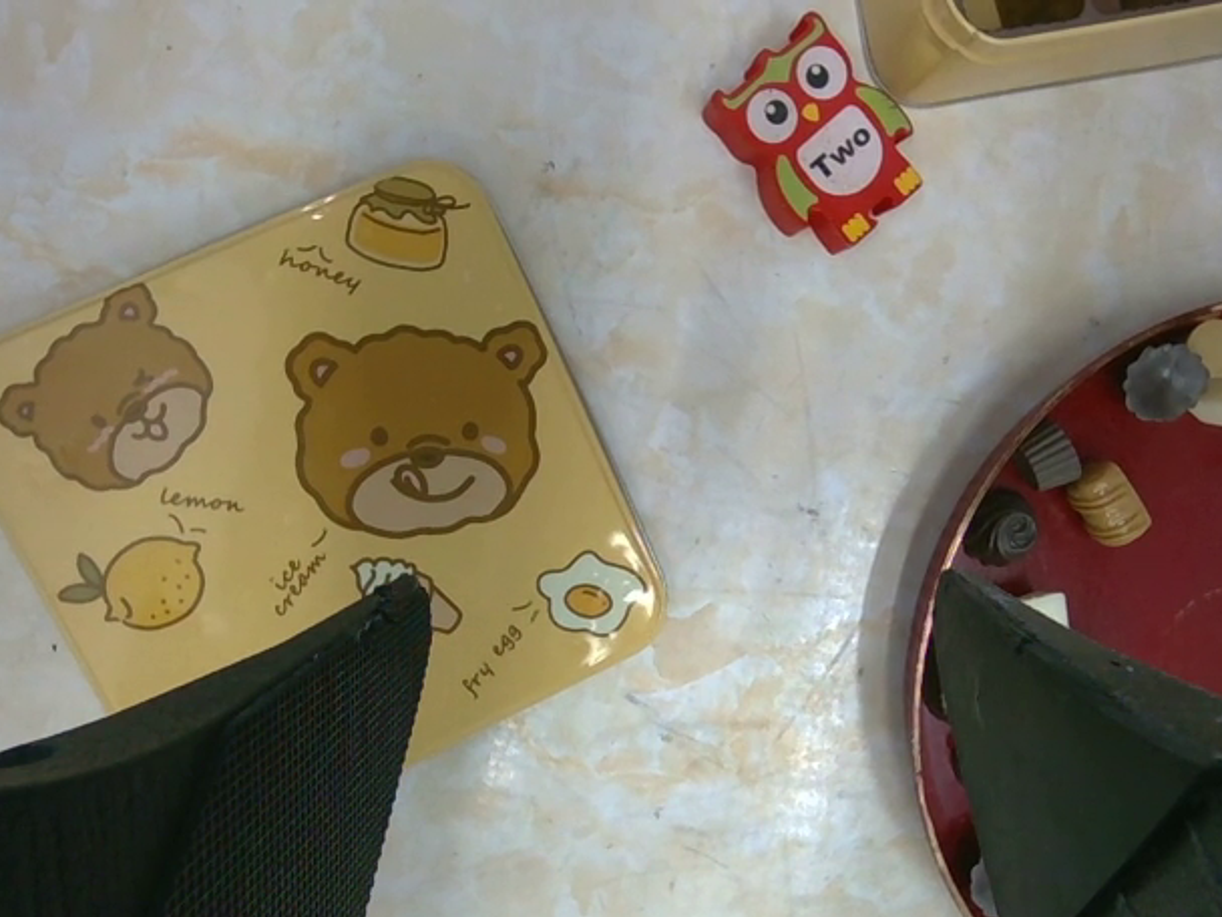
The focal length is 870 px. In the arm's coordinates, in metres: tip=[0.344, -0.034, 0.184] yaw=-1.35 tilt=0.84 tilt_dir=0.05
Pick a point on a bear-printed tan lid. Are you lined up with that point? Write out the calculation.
Bear-printed tan lid: pixel (286, 431)
Going straight down, the gripper lands at: (601, 520)
Error right in the picture ≈ -0.102 m
Error up in the picture ≈ 0.030 m
Picture right, in the arm's axes = (cos(yaw), sin(yaw)) = (cos(-1.35), sin(-1.35)) = (0.219, -0.976)
Picture up, in the arm's axes = (-sin(yaw), cos(yaw)) = (0.976, 0.219)
Move = error right · picture right + error up · picture up = -0.102 · (0.219, -0.976) + 0.030 · (0.976, 0.219) = (0.007, 0.106) m
Target = tip + move = (0.344, -0.034) + (0.007, 0.106) = (0.351, 0.072) m
Distance to move = √(0.007² + 0.106²) = 0.106 m
Lined up (within 0.02 m)? 0.106 ≥ 0.02, so no
